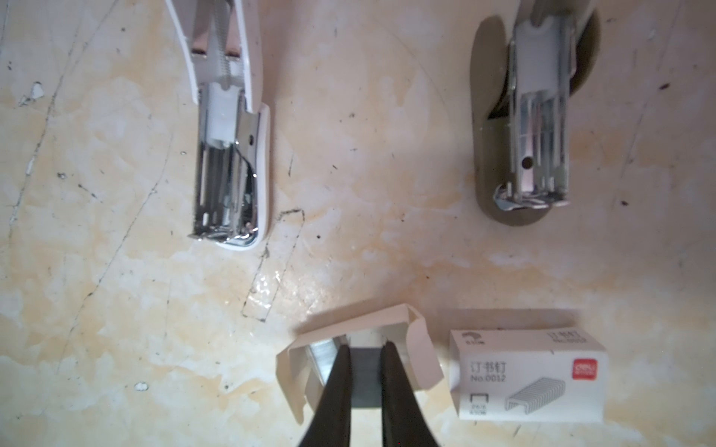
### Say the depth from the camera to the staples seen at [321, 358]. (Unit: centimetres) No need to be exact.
approx. 11 centimeters

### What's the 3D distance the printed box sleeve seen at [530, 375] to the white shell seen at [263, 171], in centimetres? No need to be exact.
approx. 13 centimeters

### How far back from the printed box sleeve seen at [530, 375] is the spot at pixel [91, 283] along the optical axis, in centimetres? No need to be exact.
approx. 3 centimeters

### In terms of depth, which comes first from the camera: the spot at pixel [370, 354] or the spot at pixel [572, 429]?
the spot at pixel [370, 354]

